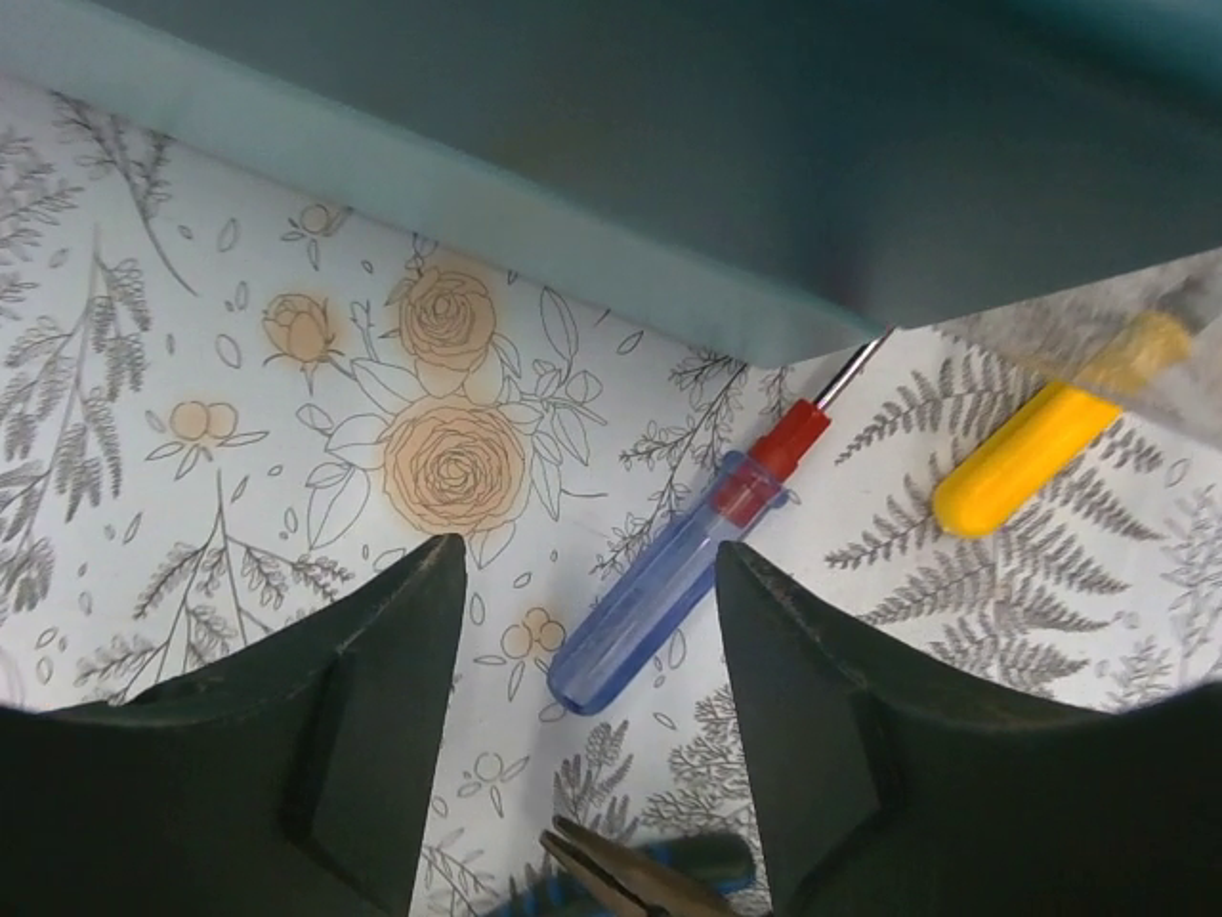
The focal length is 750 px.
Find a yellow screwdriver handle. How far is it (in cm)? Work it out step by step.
Location: (1062, 419)
Endpoints: (997, 430), (1045, 482)
Span in pixels = sqrt((1045 - 997)**2 + (482 - 430)**2) = 71 px
Actual span ~ 1.8 cm
Distance from the camera = focal length * actual span / span in pixels = 750 * 1.8 / 71 = 19.0 cm
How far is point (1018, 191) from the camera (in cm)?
6.7
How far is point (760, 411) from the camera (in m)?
0.211
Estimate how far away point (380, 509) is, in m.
0.205
